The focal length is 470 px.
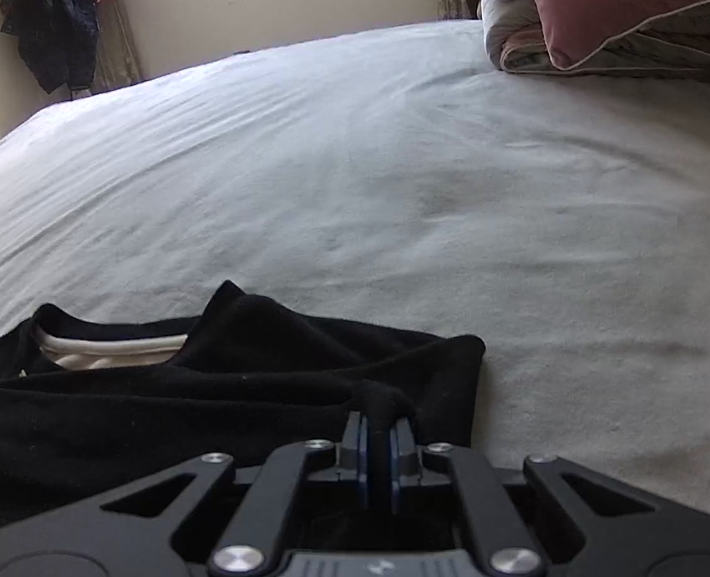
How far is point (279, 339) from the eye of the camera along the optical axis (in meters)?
0.212

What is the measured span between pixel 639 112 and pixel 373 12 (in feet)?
6.270

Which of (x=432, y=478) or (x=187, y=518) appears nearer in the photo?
(x=187, y=518)

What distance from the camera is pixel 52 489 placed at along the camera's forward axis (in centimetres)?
16.2

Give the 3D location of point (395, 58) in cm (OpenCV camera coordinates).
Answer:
(6.4, -38.8, 72.7)

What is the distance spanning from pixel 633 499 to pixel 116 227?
0.425 metres

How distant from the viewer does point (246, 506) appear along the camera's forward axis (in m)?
0.070

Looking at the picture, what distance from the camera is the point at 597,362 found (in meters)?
0.178

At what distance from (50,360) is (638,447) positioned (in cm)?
29.8

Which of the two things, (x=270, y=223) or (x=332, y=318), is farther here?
(x=270, y=223)

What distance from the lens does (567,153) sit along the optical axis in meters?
0.333

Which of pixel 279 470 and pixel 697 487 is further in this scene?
pixel 697 487

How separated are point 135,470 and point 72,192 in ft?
1.590

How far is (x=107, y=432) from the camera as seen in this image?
0.183 metres

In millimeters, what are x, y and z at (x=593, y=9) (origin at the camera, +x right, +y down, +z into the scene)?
(238, -290, 377)

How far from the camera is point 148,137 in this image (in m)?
0.626

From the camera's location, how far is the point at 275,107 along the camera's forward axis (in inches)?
23.47

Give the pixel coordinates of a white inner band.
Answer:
(113, 349)
